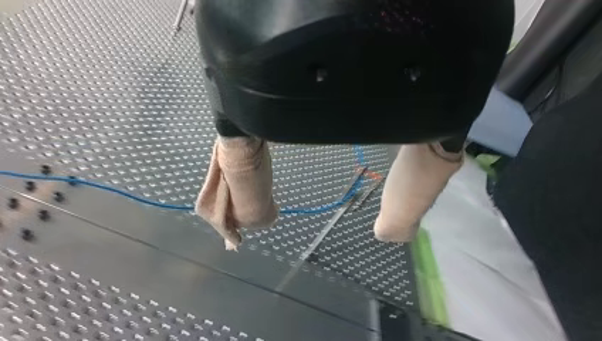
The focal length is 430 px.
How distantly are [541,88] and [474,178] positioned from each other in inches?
22.16

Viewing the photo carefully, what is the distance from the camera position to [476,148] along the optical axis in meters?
1.247

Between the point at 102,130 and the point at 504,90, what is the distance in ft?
4.489

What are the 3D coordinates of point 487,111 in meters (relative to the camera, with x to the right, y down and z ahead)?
(0.566, -0.225, 1.349)

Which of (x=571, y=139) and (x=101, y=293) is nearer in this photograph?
(x=101, y=293)

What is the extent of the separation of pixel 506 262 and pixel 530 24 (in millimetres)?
1083

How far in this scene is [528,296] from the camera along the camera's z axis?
2.689ft

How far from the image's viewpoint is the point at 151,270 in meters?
0.465

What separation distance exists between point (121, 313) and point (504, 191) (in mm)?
980

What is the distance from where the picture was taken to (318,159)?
31.45 inches

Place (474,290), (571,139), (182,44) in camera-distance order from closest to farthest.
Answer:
(474,290), (182,44), (571,139)

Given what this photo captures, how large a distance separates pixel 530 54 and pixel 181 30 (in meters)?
1.152

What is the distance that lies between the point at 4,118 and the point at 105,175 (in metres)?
0.134

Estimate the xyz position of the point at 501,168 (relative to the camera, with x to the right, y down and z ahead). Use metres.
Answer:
(0.552, -0.044, 1.220)

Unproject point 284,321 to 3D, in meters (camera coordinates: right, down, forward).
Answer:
(-0.025, 0.160, 0.502)

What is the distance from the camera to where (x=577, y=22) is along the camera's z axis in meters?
1.345

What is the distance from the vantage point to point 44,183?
1.564 feet

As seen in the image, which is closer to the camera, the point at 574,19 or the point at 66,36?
the point at 66,36

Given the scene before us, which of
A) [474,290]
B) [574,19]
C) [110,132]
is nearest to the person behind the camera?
[110,132]

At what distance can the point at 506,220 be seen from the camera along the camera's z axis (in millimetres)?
1062

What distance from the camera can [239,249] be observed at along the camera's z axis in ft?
1.791

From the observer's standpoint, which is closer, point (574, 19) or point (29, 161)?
point (29, 161)

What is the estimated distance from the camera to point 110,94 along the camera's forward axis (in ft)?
2.109
